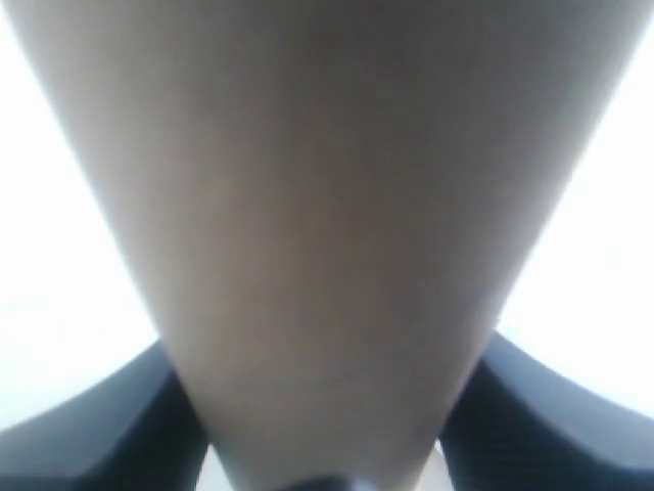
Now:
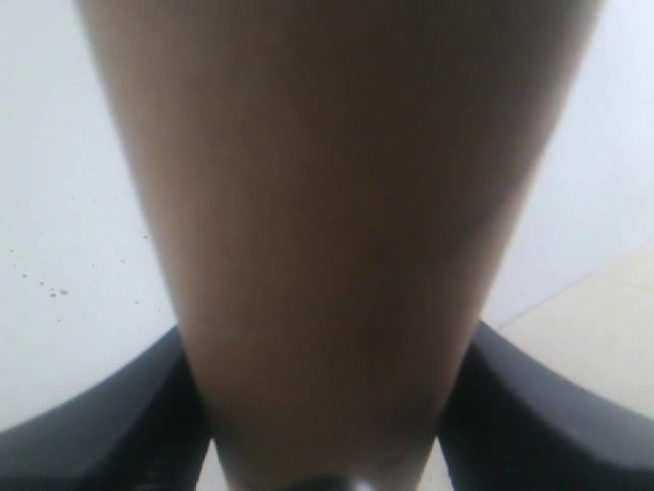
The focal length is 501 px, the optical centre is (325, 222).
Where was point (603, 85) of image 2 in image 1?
out of view
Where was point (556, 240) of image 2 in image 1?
out of view
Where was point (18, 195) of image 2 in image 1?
out of view
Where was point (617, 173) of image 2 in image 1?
out of view
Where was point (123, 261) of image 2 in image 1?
out of view
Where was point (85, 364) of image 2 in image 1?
out of view
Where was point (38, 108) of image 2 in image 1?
out of view
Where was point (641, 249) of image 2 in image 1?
out of view
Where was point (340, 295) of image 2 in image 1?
moved
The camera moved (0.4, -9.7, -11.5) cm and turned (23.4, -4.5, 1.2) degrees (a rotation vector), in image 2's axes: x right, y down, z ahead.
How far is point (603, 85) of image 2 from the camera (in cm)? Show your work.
Match in image 1: out of view, so can't triangulate
Depth ≈ 86.5 cm
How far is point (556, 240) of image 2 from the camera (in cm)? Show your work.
Match in image 1: out of view, so can't triangulate
Depth ≈ 89.2 cm
